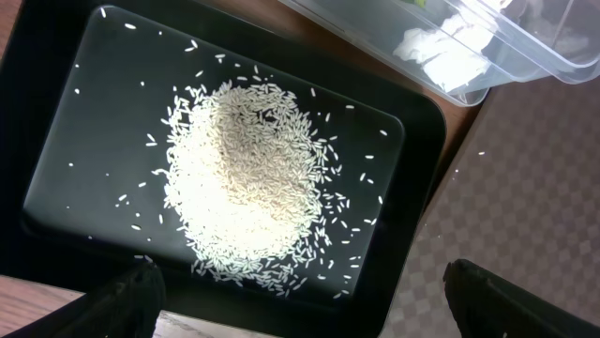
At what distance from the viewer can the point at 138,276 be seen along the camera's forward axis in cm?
8.2

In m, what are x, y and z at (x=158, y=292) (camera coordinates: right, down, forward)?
(-0.044, 0.038, 0.093)

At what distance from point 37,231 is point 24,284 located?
0.037 meters

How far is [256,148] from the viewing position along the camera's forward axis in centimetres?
22.9

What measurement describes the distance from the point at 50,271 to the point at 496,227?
13.59 inches

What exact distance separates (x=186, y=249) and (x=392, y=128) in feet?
0.612

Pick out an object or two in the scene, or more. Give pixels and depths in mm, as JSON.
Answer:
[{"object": "rice", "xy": [249, 178], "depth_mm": 229}]

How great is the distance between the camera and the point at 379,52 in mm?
237

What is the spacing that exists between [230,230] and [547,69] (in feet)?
0.723

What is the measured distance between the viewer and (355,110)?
0.799 ft

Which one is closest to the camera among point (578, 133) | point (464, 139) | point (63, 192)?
point (63, 192)

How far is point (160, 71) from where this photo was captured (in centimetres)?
21.6

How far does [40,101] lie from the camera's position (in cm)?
19.4

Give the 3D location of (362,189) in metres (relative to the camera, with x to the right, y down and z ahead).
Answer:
(0.049, 0.016, 0.247)

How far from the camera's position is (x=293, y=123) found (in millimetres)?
235

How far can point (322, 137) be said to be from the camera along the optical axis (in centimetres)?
23.9

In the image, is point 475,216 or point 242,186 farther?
point 475,216
